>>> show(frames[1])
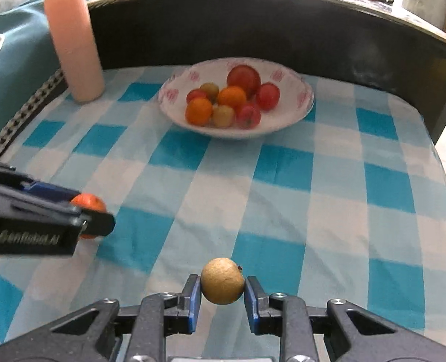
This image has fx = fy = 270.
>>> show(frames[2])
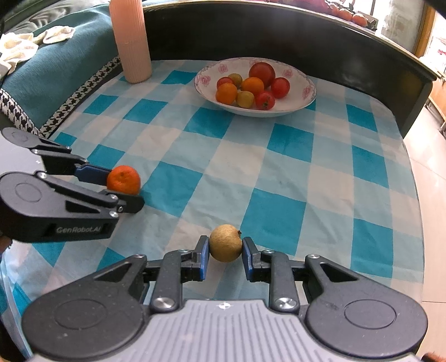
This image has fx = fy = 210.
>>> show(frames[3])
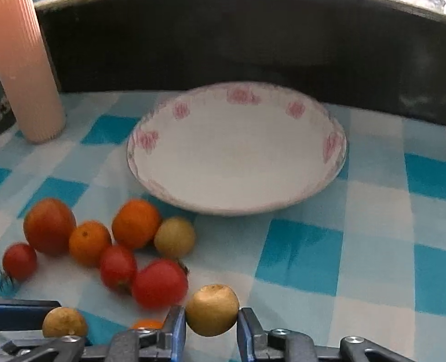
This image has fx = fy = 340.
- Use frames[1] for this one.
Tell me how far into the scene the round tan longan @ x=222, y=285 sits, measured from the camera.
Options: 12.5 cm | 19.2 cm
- 12.5 cm
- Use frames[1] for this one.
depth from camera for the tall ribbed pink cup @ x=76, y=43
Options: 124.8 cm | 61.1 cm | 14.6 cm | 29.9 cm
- 29.9 cm
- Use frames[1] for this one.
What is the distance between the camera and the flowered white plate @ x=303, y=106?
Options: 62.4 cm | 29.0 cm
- 29.0 cm
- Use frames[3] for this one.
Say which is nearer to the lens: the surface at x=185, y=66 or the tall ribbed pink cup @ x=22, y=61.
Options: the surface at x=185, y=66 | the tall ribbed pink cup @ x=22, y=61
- the tall ribbed pink cup @ x=22, y=61
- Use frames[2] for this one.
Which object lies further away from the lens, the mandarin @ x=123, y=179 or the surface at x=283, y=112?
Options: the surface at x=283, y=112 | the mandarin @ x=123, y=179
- the surface at x=283, y=112
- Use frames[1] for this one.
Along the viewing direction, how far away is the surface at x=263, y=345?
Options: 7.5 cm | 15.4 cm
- 15.4 cm
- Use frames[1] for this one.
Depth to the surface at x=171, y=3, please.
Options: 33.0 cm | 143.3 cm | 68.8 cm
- 33.0 cm
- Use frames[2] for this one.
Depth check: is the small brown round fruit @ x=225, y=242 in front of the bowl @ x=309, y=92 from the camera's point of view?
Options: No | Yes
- Yes
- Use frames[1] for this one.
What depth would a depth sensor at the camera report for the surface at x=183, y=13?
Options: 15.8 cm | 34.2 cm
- 34.2 cm
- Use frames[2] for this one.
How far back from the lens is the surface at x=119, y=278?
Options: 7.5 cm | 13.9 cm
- 7.5 cm
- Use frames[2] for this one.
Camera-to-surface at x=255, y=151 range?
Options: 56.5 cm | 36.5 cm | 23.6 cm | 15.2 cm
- 23.6 cm
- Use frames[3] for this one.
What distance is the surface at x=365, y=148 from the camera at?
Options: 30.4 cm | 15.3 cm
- 30.4 cm
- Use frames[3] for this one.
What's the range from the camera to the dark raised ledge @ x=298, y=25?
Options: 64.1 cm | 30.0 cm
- 30.0 cm
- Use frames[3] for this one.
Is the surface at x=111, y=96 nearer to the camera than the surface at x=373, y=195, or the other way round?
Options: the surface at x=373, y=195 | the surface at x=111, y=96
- the surface at x=373, y=195
